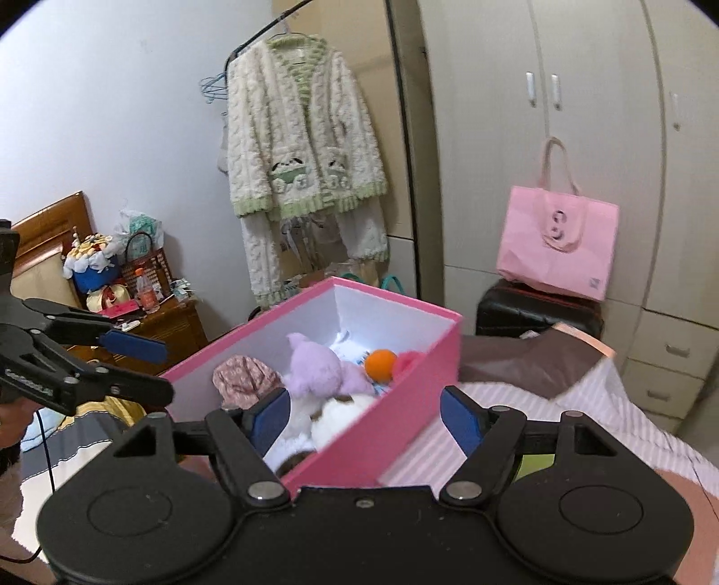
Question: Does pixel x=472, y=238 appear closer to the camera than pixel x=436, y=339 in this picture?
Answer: no

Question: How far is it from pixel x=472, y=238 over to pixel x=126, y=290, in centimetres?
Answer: Around 130.7 centimetres.

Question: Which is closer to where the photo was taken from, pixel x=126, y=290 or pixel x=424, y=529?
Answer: Pretty sure it's pixel x=424, y=529.

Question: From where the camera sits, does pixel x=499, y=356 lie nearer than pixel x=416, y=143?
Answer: yes

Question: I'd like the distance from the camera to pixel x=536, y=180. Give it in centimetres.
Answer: The depth is 80.7 centimetres.

